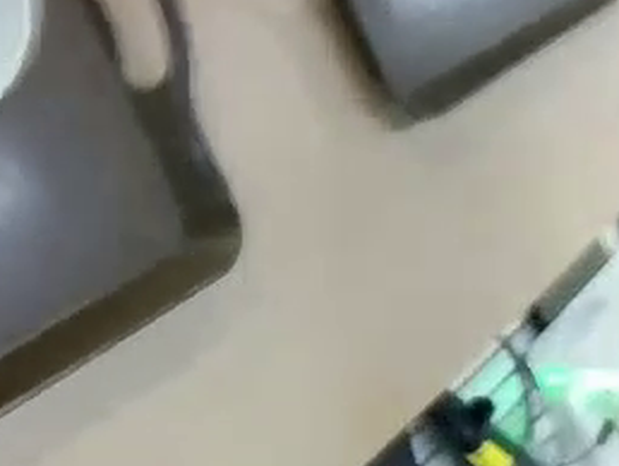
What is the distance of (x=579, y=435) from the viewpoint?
84.5 cm

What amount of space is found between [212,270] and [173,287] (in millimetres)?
21

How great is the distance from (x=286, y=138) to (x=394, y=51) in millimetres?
111

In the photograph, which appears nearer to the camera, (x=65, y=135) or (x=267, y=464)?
(x=65, y=135)

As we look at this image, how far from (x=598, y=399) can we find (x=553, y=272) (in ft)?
0.857

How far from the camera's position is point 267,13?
50.7 cm

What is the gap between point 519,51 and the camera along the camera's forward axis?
0.626 meters

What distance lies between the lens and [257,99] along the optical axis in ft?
1.618

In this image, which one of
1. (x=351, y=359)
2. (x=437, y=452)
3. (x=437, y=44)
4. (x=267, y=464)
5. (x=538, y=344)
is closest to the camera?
(x=267, y=464)

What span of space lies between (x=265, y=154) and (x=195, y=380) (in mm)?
134

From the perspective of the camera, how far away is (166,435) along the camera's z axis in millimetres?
429

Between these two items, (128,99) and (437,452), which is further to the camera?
(437,452)

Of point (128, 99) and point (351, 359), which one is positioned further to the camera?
point (351, 359)

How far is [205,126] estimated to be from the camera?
0.468 meters

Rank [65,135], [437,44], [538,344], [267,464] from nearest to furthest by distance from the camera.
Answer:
[65,135]
[267,464]
[437,44]
[538,344]

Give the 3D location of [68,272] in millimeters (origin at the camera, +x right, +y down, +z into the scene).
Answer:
(-115, 18, 404)

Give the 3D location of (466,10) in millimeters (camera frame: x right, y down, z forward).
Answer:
(116, -162, 618)

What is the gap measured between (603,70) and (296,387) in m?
0.441

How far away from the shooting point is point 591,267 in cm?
91.9

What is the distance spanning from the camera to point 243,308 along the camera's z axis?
0.468 m

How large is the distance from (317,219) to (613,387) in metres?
0.468

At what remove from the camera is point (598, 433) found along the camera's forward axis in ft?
2.753

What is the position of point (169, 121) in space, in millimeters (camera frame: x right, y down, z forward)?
(-70, -57, 435)
